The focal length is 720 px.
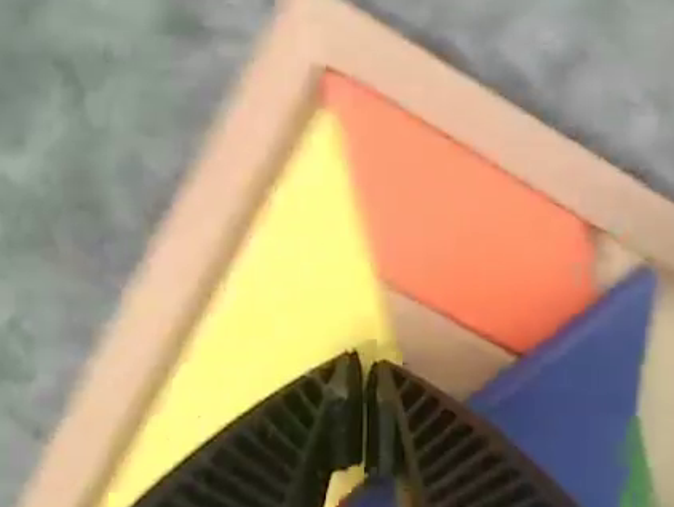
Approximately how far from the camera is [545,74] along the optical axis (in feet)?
0.433

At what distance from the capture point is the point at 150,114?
0.446 feet

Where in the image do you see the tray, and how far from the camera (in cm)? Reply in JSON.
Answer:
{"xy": [578, 191], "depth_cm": 12.7}

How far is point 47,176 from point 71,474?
0.055 m

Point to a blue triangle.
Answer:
(578, 392)

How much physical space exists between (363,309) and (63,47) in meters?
0.071

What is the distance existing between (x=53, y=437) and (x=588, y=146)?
0.391ft

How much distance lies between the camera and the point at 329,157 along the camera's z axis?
128 millimetres

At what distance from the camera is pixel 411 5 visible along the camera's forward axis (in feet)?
0.428

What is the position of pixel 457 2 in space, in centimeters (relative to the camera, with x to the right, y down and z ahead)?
(2.2, -4.5, 13.0)

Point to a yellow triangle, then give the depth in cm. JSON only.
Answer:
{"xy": [275, 309], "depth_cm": 13.4}

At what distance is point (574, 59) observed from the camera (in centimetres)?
13.1

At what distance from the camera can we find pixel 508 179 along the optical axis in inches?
5.01

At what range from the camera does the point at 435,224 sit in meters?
0.129

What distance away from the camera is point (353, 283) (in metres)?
0.132

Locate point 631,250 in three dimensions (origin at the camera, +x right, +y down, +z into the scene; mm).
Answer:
(54, -1, 130)
